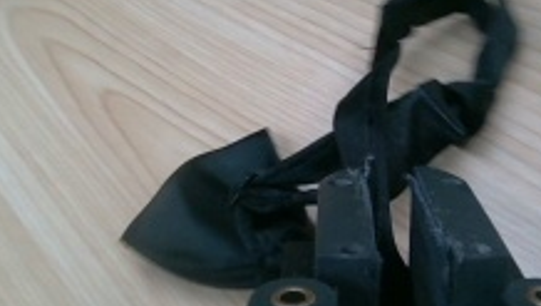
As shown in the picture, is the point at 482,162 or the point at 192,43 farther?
the point at 192,43

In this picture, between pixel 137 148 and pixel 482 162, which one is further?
pixel 137 148

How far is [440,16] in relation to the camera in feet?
0.518

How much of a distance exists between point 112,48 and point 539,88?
151 millimetres

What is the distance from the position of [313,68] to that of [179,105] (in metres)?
0.045

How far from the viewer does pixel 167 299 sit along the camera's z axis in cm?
13.9

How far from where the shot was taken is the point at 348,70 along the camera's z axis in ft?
0.535

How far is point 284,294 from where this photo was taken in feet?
0.231

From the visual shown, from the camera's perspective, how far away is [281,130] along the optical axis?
15.9 centimetres

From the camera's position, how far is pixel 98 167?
0.178 meters

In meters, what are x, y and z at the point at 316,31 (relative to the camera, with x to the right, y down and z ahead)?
(0.016, -0.040, 0.178)

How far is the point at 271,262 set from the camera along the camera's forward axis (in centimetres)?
11.4

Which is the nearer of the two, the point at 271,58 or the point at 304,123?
the point at 304,123

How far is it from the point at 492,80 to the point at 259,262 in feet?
0.254

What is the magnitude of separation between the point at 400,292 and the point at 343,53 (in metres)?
0.092

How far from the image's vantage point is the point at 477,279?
70 millimetres

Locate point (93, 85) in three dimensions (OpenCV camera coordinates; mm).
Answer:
(-62, -23, 204)
